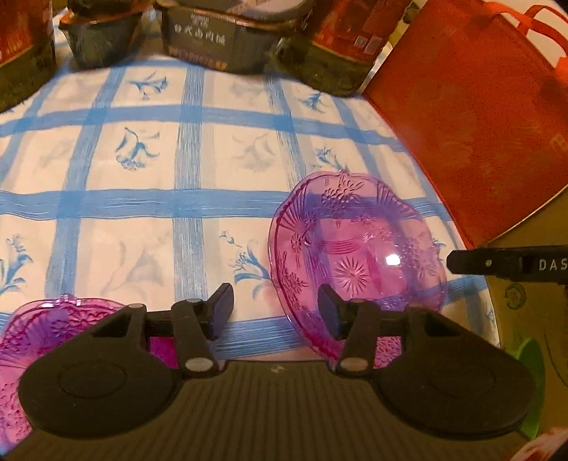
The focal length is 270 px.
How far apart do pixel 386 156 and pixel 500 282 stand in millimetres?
265

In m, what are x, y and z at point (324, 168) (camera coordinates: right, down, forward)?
(0.052, -0.063, 0.286)

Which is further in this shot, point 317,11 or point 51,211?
point 317,11

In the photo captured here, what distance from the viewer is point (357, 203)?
0.259 meters

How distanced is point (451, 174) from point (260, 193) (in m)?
0.281

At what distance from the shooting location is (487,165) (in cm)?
26.3

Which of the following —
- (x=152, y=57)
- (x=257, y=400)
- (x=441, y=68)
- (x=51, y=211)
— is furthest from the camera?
(x=152, y=57)

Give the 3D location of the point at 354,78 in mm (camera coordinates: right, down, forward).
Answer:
(120, -229, 357)

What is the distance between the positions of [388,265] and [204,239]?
18.0 cm

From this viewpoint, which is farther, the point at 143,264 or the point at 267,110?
the point at 267,110

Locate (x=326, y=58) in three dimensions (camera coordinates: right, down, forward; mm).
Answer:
(71, -241, 324)

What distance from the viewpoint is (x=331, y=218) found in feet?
0.827

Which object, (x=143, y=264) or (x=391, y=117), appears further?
(x=391, y=117)

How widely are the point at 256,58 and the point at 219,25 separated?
7.2cm

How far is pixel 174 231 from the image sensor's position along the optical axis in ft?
0.662

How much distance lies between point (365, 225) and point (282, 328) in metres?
0.138

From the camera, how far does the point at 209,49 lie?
28.5 centimetres

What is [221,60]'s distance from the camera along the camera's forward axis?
29.9cm

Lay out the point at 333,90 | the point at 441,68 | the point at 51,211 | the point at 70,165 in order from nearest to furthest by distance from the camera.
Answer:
the point at 51,211, the point at 70,165, the point at 441,68, the point at 333,90

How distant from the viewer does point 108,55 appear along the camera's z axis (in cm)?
25.1

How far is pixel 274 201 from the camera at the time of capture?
0.246m

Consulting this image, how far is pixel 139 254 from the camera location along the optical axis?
184mm

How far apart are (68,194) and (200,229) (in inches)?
5.14
